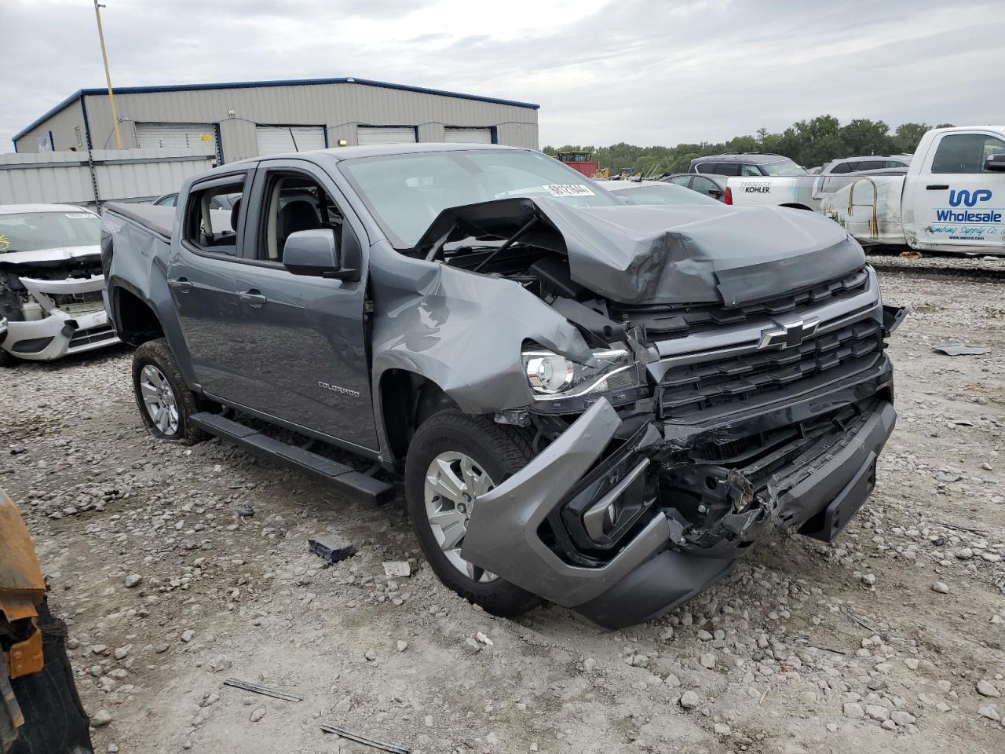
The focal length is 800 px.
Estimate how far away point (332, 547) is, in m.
3.936
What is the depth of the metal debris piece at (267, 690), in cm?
292.2
